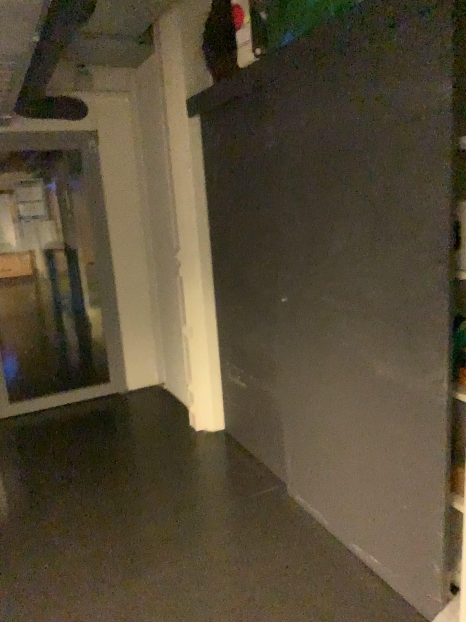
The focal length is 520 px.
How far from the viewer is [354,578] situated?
208cm

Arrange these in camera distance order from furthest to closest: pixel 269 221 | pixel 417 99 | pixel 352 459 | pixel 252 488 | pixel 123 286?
1. pixel 123 286
2. pixel 252 488
3. pixel 269 221
4. pixel 352 459
5. pixel 417 99

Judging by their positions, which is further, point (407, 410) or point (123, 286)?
point (123, 286)

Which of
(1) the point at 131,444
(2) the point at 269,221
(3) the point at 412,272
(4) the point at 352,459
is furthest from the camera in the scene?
(1) the point at 131,444

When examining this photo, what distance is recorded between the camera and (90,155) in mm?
4004

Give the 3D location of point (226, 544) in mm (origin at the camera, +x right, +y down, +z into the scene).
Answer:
(-28, 1078, 2338)

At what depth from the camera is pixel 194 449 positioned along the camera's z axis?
128 inches

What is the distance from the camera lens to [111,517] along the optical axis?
259cm

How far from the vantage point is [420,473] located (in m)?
1.78

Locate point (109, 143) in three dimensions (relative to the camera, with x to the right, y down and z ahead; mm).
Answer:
(-946, -1239, 4012)

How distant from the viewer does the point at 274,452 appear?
287cm

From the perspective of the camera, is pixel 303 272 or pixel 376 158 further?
pixel 303 272

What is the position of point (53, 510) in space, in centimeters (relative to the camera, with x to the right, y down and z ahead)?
(-92, 106, 269)

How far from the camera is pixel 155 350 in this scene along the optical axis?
437cm

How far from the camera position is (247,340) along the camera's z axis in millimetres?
2986

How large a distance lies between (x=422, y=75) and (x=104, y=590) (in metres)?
2.20

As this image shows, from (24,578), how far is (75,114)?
2.97 meters

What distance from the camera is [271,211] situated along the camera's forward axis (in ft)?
8.11

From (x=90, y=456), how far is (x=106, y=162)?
220cm

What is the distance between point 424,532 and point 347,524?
1.69ft

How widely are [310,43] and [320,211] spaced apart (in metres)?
0.63

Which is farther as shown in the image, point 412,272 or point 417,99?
point 412,272

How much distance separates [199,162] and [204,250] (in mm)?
539
